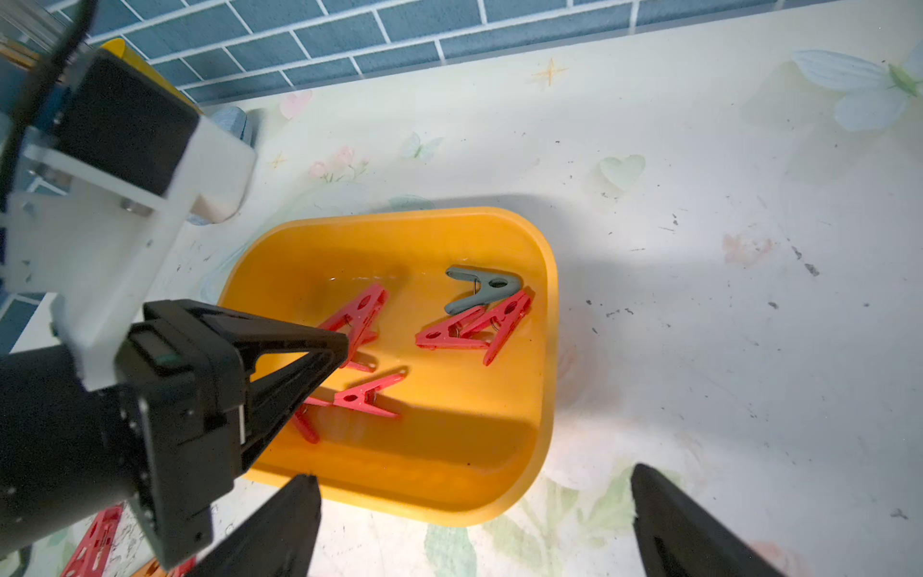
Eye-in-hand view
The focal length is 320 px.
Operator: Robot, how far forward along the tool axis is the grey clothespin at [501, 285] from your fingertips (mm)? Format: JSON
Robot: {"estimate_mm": 164}
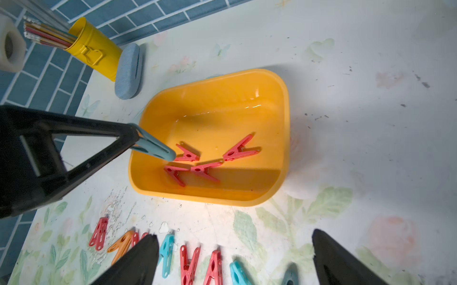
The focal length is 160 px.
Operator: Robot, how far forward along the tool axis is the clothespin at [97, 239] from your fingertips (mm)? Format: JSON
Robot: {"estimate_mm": 145}
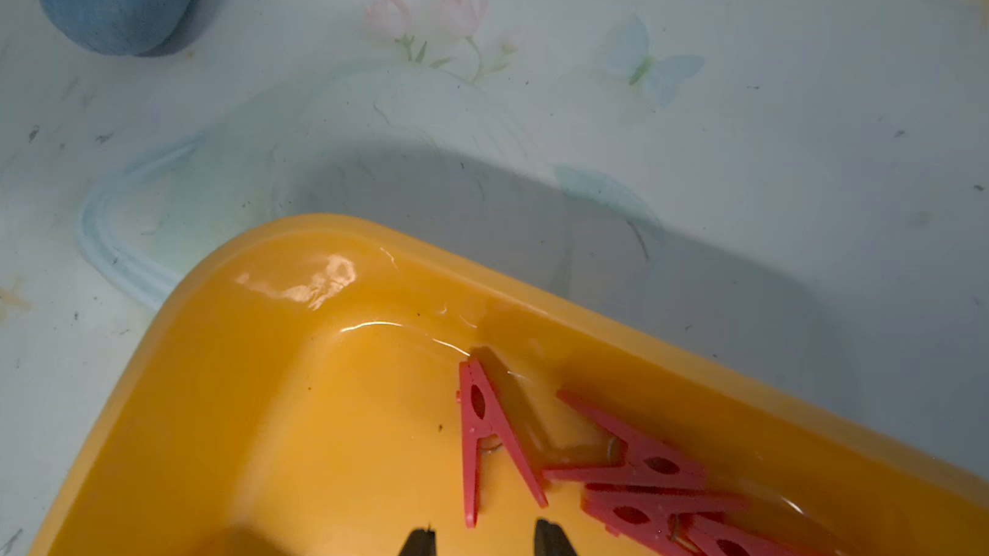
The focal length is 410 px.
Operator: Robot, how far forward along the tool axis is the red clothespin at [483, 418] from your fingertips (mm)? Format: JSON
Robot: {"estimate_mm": 62}
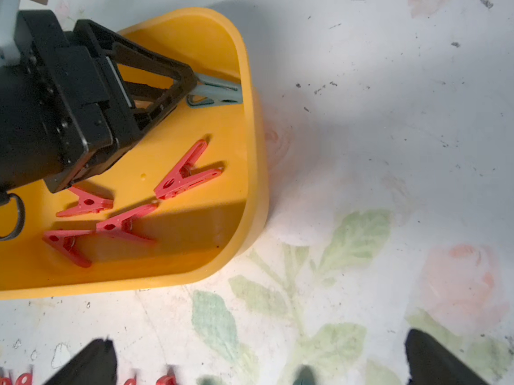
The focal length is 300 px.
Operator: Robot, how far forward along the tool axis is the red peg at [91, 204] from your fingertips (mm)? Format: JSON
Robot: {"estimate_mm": 169}
